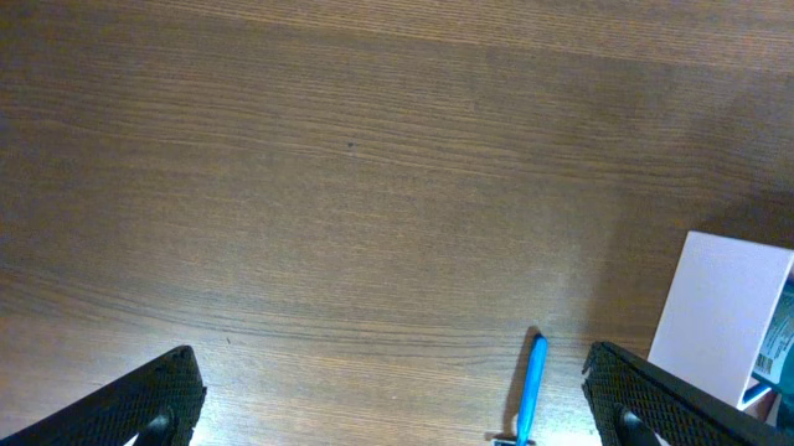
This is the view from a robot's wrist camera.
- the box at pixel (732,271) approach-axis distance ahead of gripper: 0.165 m
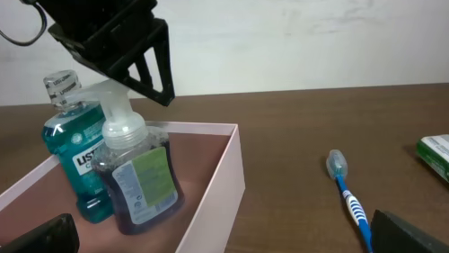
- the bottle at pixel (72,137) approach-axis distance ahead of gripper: 0.189 m
